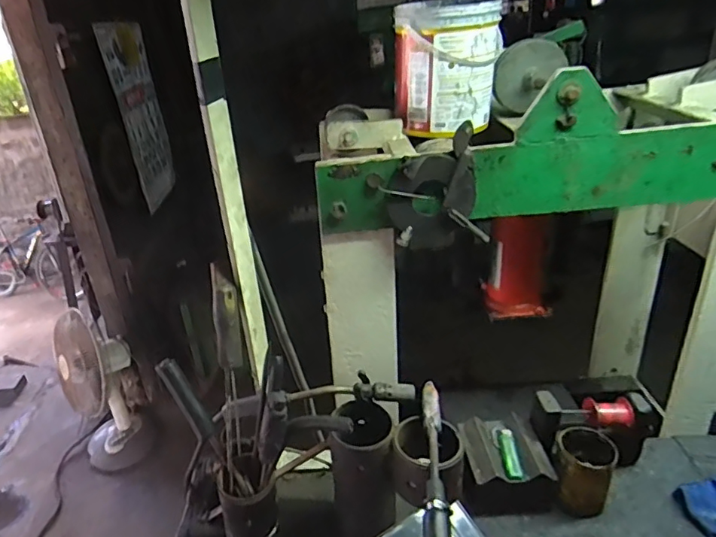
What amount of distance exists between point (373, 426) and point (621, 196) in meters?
0.553

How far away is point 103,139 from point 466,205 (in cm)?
158.2

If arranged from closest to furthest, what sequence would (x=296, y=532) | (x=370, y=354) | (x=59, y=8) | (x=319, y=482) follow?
(x=296, y=532) < (x=319, y=482) < (x=370, y=354) < (x=59, y=8)

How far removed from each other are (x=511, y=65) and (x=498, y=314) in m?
0.498

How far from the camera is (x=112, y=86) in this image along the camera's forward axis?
6.452ft

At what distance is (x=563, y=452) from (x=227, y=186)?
2.099 ft

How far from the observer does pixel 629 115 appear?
117.0cm

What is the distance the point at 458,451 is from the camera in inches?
27.00

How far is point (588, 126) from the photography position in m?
0.820

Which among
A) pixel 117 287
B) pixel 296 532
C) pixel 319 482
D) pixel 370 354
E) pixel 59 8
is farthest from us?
pixel 117 287

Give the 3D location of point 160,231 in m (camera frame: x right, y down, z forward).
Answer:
(-0.985, -0.187, 2.413)

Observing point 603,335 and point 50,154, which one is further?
point 50,154

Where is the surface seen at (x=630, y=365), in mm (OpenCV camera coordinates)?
(735, 264, 1548)

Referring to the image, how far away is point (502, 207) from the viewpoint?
2.887 ft

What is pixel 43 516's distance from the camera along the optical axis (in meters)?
1.831

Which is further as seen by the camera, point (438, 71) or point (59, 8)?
point (59, 8)

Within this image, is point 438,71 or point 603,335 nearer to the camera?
point 438,71

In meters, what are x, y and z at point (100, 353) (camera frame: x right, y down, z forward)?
(-0.998, 0.326, 1.862)

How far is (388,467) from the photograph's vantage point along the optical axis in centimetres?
70.3

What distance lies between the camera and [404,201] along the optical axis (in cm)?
85.7

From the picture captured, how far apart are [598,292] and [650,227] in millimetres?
246

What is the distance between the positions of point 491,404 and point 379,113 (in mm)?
739

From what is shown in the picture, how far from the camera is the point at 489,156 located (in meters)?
0.843
